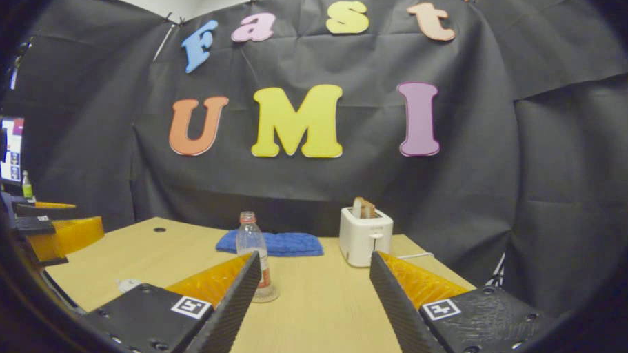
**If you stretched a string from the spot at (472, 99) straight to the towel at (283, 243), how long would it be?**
approx. 0.920 m

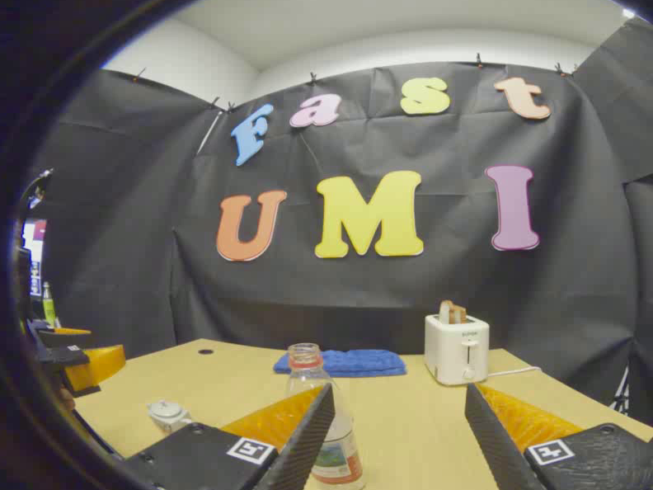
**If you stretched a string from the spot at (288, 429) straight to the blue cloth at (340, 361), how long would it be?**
approx. 0.600 m

